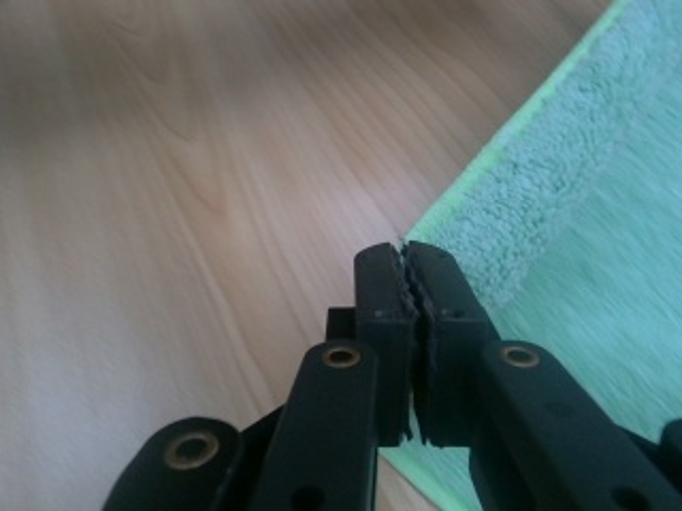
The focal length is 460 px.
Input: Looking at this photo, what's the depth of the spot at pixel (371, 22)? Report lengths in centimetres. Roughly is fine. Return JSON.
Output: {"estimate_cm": 23}
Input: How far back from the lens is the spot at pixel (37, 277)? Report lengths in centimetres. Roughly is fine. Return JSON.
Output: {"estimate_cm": 17}
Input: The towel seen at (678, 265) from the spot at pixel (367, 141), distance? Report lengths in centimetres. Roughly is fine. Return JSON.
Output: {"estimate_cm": 13}
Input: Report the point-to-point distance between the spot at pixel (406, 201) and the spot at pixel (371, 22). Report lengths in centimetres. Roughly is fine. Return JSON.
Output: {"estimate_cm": 11}
